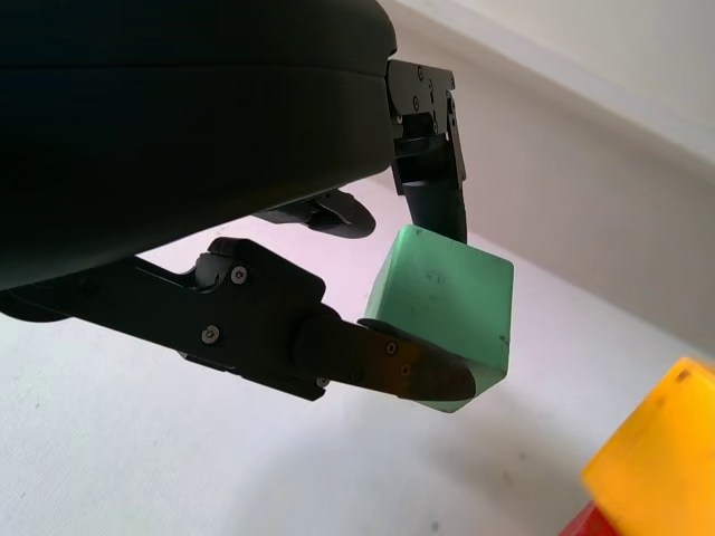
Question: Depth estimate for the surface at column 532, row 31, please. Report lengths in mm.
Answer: approx. 502 millimetres

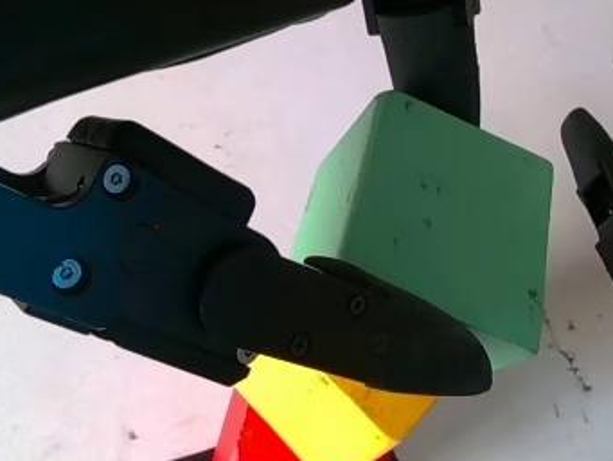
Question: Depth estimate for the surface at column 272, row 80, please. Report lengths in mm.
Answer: approx. 318 millimetres

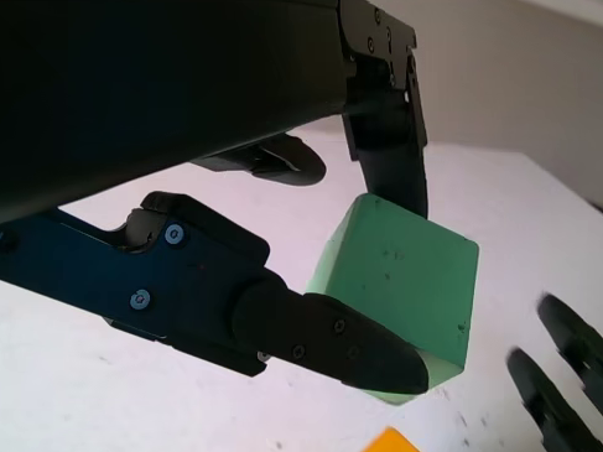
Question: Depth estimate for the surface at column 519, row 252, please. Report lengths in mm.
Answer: approx. 531 millimetres

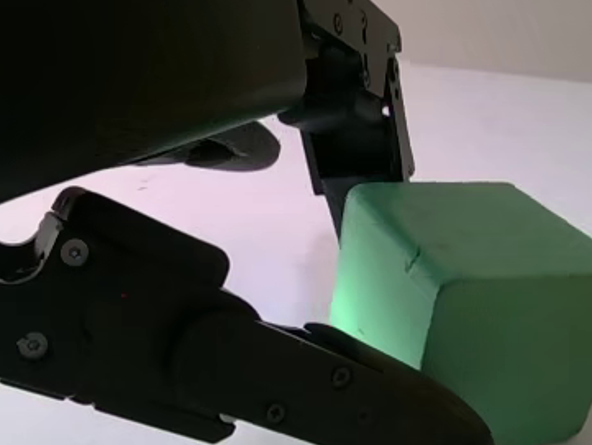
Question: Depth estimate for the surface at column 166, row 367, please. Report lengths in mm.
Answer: approx. 84 millimetres

